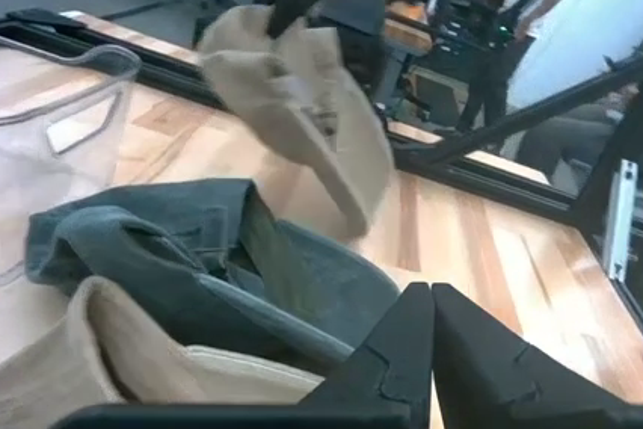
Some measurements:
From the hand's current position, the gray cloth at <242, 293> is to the left.
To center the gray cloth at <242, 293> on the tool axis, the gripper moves 7.6 centimeters to the left and 4.9 centimeters down.
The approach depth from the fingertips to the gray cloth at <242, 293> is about 9.9 centimeters.
